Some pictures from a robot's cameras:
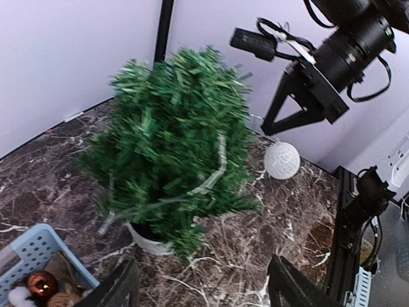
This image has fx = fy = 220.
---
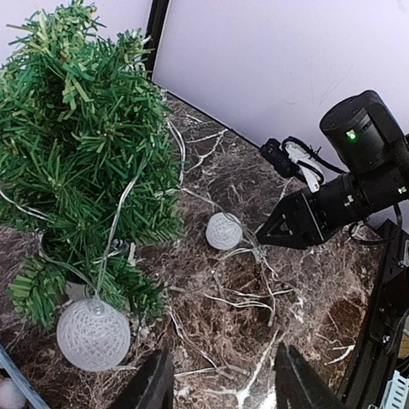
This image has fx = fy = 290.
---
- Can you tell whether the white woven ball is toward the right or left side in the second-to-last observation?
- right
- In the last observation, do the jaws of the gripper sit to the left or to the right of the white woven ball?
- right
